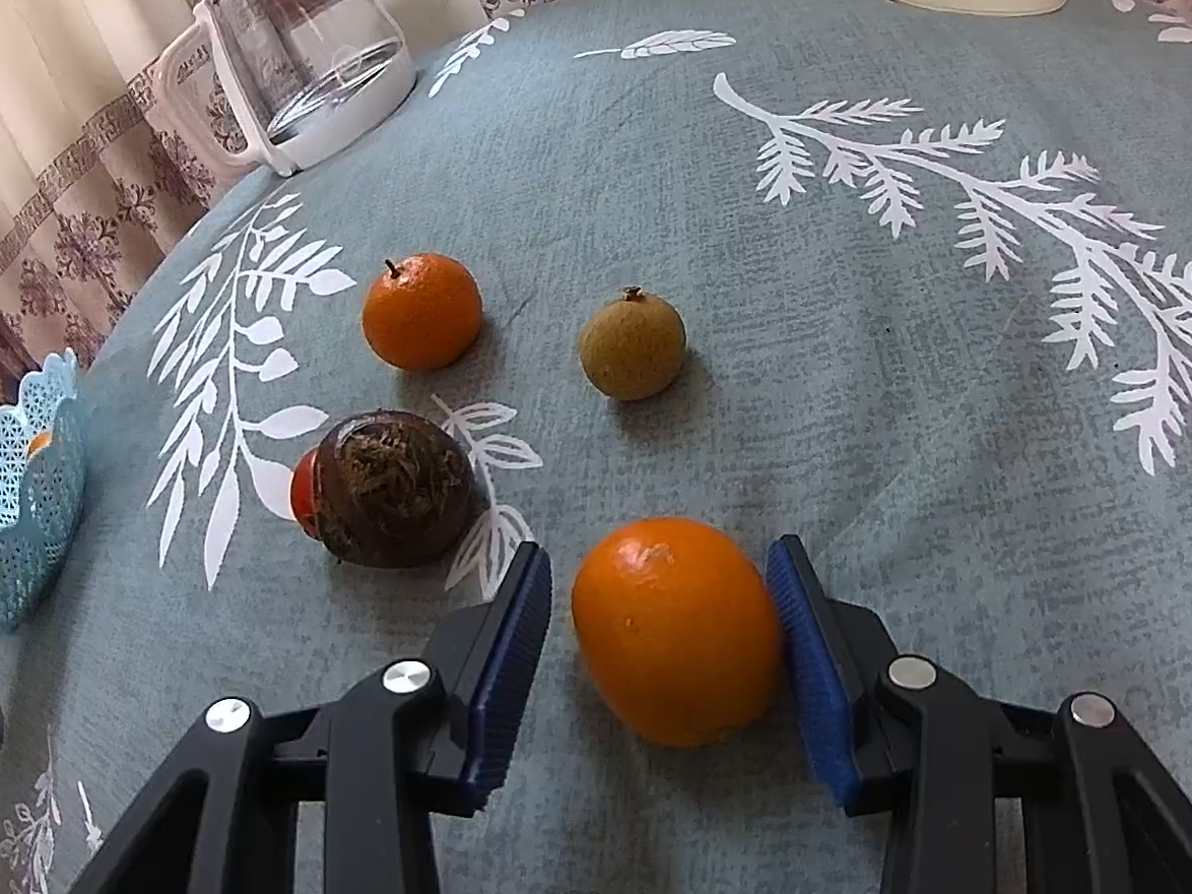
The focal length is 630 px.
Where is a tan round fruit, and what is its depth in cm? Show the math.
Pixel: (633, 343)
Edges: (590, 380), (678, 314)
Apparent span = sqrt((678 - 590)^2 + (380 - 314)^2) = 110 px
Actual span ≈ 2.8 cm
Depth = focal length * actual span / apparent span = 630 * 2.8 / 110 = 16.0 cm
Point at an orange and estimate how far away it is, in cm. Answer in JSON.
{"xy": [677, 632], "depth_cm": 9.3}
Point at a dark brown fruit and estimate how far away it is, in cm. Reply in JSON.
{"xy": [390, 476], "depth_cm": 13.9}
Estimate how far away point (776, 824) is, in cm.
9.2
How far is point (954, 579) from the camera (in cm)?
11.1
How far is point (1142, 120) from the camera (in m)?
0.18
